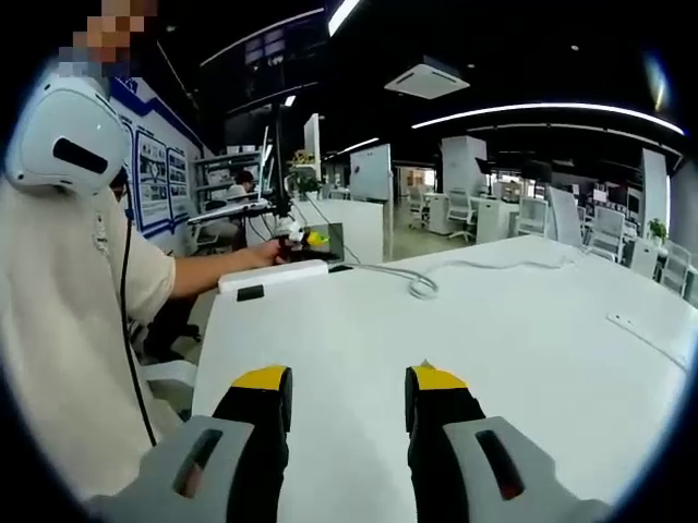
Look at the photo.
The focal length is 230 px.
Need depth of the spot at (478, 389) from the camera. -> 0.16 m
which one closer to camera, the spot at (479, 287) or the spot at (534, 190)? -> the spot at (479, 287)
Depth of the spot at (539, 202) from the viewer? -> 2.28 m
The spot at (457, 224) from the spot at (534, 190), distance? -> 1.75 m
From the camera's viewpoint, is the spot at (341, 169) closer in than the spot at (461, 84)? -> nope
Compute the depth of the spot at (457, 224) in camera coordinates. -> 3.98 m
